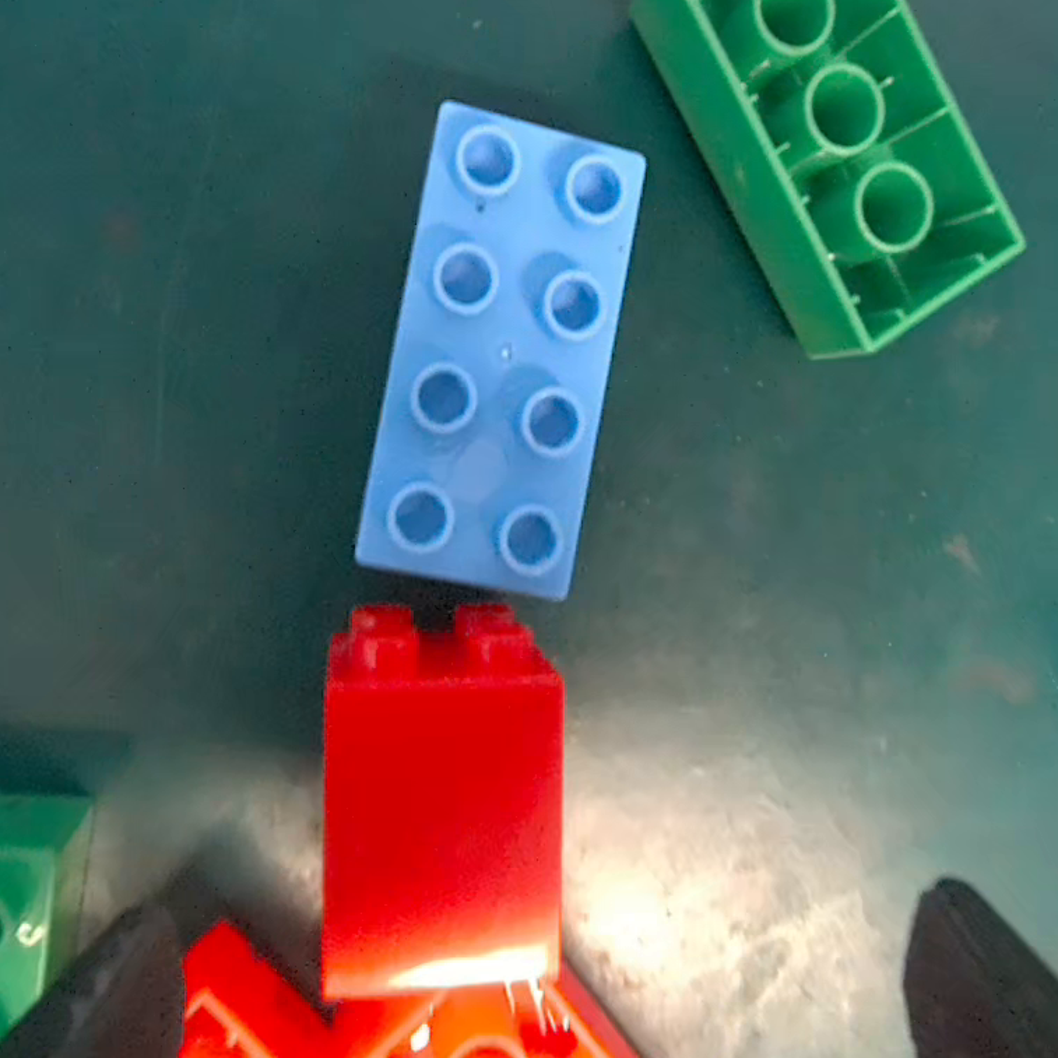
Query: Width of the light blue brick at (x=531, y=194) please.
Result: 3.2 cm
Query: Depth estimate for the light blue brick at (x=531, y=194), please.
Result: 13.8 cm
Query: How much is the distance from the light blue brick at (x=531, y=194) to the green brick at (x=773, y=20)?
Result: 5.0 cm
